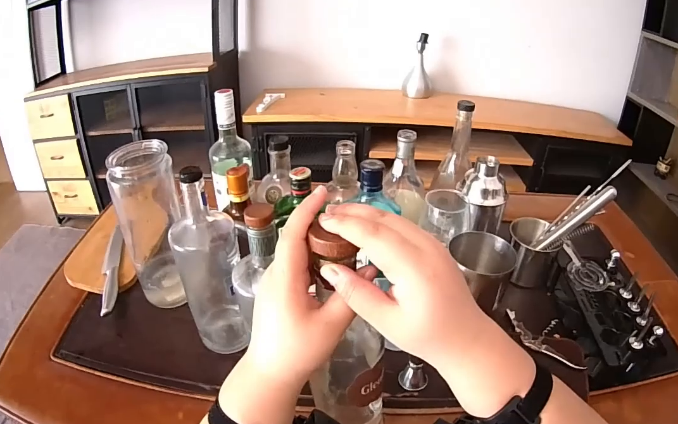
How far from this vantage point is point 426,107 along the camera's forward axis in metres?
1.783

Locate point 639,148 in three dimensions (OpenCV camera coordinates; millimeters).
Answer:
(1723, -381, 1742)

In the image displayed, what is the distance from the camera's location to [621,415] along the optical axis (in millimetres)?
395

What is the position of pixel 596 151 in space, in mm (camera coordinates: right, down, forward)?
(1264, -312, 1614)

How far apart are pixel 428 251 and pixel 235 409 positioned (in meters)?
0.192

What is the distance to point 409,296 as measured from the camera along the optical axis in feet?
0.815

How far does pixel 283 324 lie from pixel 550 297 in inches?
22.09

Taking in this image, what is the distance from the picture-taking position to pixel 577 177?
1607 mm

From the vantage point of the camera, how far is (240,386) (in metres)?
0.274

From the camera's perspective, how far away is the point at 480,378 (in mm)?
255

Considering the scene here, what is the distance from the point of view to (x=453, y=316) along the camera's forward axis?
25.0cm

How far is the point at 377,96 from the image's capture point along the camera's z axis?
176.3cm

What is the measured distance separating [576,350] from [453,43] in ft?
5.681

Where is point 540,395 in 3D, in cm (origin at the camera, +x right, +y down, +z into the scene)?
(15.5, 14.8, 25.4)

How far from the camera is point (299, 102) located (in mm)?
1675
